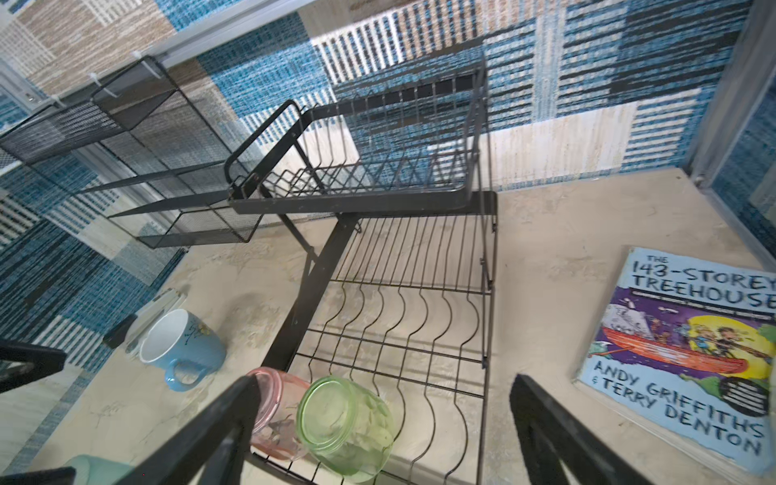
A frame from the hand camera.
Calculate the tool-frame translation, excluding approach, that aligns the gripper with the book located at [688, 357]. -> To center the book located at [688, 357] on the tool axis, the gripper moves 30.2 cm right and 13.0 cm down.
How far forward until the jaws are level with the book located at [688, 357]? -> The approach depth from the fingertips to the book located at [688, 357] is about 13.3 cm.
